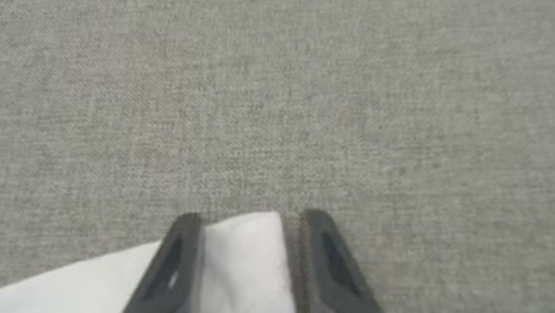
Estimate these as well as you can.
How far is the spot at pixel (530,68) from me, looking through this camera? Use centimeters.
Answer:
13.2 centimeters.
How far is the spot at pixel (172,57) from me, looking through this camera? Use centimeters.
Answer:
Somewhere near 14.1 centimeters.
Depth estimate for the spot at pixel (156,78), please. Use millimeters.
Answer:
Roughly 139 millimeters from the viewpoint.
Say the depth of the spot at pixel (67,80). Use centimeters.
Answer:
Estimated at 14.2 centimeters.
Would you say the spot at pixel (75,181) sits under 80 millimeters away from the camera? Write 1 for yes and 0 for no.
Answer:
0
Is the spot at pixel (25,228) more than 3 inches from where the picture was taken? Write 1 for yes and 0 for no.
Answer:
1
